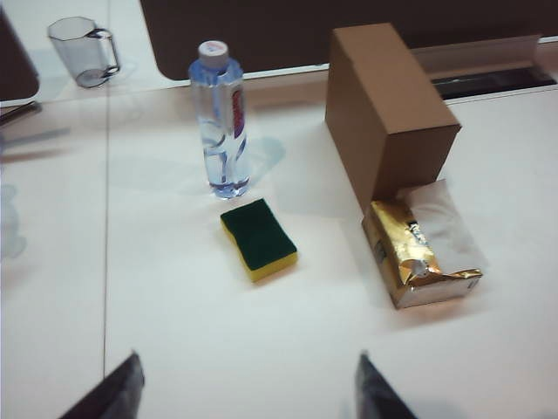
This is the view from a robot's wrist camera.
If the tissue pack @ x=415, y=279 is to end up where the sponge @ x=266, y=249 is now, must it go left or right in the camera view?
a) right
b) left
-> b
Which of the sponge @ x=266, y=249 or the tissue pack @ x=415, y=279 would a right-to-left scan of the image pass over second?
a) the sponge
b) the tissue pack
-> a
